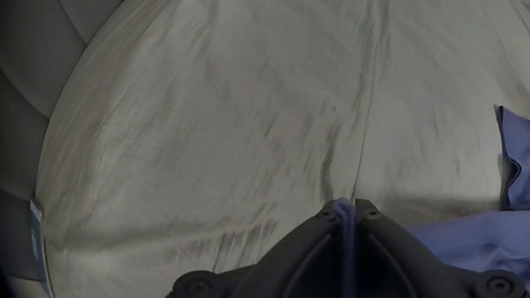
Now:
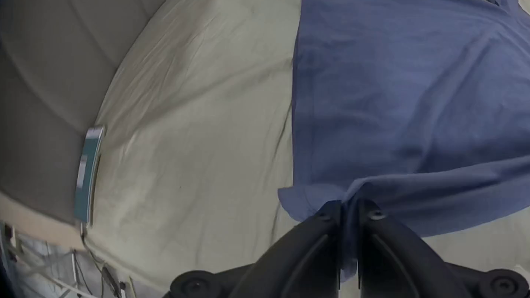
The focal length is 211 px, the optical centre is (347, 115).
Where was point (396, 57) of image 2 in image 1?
hidden
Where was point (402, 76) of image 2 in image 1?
hidden
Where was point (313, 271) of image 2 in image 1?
on the gripper
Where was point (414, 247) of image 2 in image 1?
on the gripper
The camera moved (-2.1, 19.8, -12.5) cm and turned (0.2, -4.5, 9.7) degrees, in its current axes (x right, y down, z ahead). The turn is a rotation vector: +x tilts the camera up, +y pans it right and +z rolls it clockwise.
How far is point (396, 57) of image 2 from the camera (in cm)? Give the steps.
In image 1: hidden, so can't triangulate
Depth by eye ≈ 28.1 cm
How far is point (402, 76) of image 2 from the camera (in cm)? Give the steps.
In image 1: hidden, so can't triangulate
Depth by eye ≈ 26.6 cm
